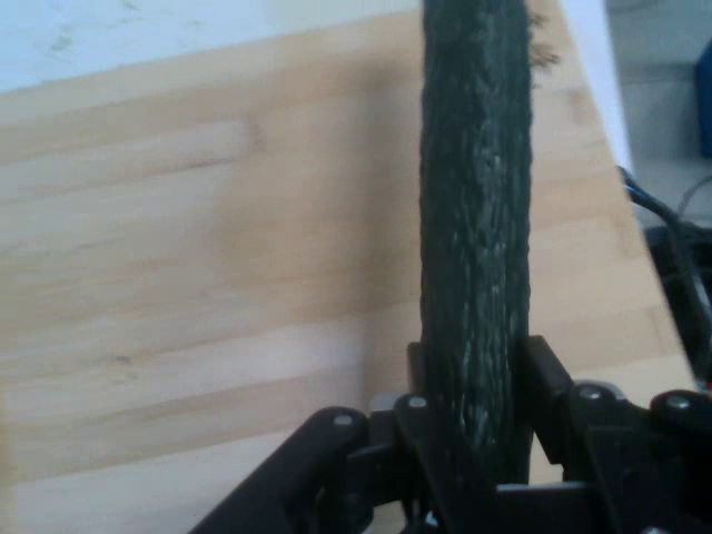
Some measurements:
Is the cucumber located at (475, 221) less than 8.5 cm away from where the picture was taken? no
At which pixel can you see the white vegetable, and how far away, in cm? white vegetable not visible
Find the board and give the pixel. (199, 279)
